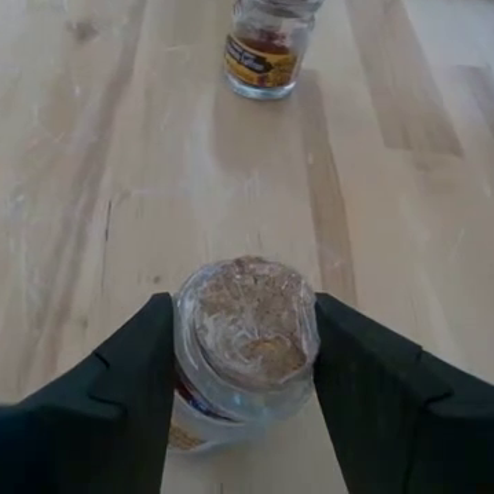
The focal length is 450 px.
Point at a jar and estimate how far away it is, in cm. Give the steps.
Position in the image: (273, 21)
Opposite edges: (230, 34), (305, 53)
Span in pixels = √((305 − 230)² + (53 − 34)²) = 77 px
True span ≈ 3.8 cm
Distance = focal length × true span / span in pixels = 450 × 3.8 / 77 = 22.2 cm
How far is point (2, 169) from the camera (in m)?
0.189
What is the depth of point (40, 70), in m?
0.225
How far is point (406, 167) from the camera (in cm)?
21.9
